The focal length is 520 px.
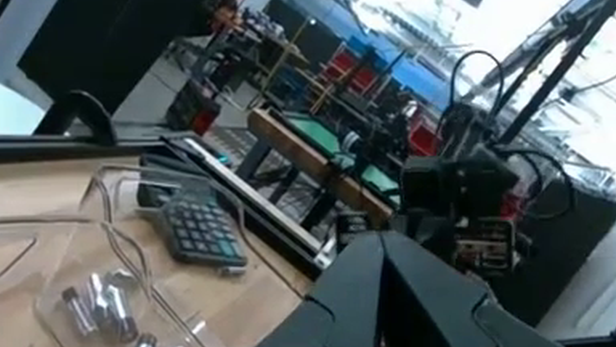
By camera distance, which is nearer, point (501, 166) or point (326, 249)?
point (501, 166)

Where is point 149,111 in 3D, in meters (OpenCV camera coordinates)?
(-1.214, -0.479, 4.074)

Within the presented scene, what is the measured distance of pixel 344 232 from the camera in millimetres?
563

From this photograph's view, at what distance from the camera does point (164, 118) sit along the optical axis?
13.779 feet

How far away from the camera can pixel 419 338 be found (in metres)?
0.075

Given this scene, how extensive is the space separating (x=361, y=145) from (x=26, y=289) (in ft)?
5.055

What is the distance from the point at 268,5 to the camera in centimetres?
540.3

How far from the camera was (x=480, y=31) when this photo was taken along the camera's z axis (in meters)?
5.065

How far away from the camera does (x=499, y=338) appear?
61mm

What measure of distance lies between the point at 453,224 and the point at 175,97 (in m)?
4.416

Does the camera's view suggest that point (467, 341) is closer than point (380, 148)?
Yes

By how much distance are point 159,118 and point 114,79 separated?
0.915 metres

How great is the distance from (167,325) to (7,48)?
92.50 inches

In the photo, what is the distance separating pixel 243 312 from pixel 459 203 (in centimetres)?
25.4

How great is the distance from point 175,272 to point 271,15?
16.977ft

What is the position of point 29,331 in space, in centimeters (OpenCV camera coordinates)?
(-18.5, 10.5, 35.6)

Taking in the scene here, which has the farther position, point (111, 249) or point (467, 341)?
point (111, 249)

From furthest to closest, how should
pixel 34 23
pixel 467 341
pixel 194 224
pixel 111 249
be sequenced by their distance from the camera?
pixel 34 23, pixel 194 224, pixel 111 249, pixel 467 341

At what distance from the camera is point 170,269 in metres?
0.540

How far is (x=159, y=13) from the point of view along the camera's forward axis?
313.4cm

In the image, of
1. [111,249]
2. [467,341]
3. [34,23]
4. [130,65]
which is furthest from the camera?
[130,65]

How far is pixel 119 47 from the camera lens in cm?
305.9

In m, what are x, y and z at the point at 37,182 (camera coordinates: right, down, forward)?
(-0.265, 0.008, 0.523)
